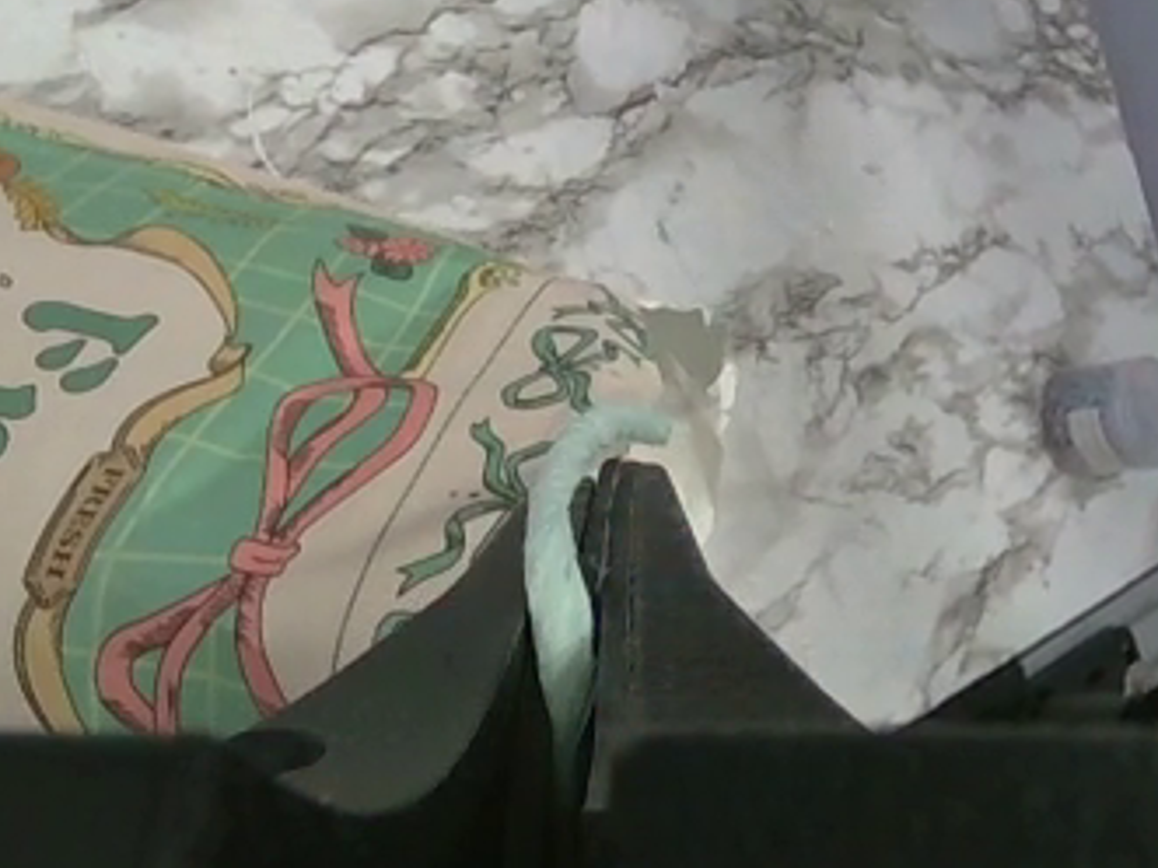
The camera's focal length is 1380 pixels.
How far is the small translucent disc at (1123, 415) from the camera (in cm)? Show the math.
Physical size ≈ 5.9 cm
Edges: (1117, 360), (1131, 471)
Size in pixels = √((1131 - 1117)² + (471 - 360)²) = 112 px
Distance from the camera = focal length × physical size / size in pixels = 1380 × 5.9 / 112 = 72.7 cm
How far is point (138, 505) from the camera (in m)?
0.195
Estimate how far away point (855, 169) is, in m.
0.683
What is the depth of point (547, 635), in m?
0.094
